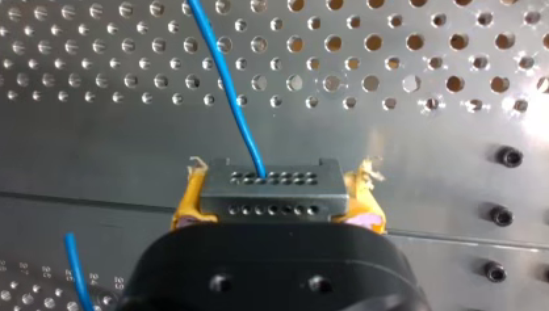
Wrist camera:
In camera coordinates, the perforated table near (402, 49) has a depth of 198 millimeters.
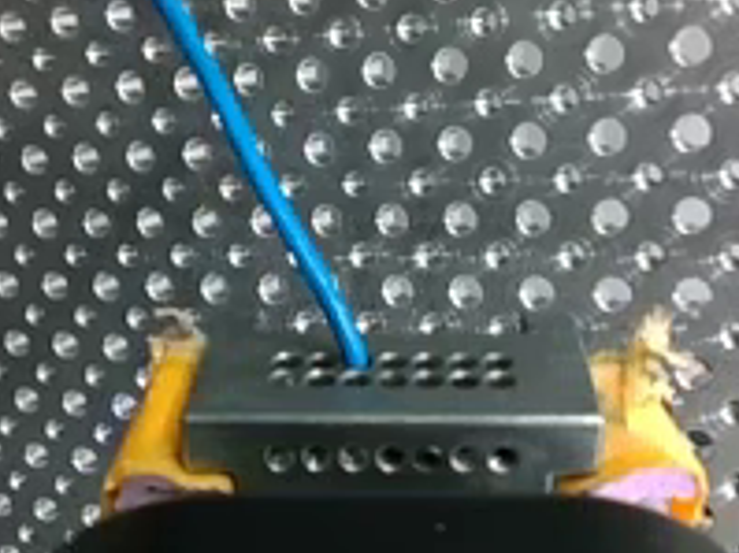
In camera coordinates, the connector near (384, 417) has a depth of 112 millimeters.
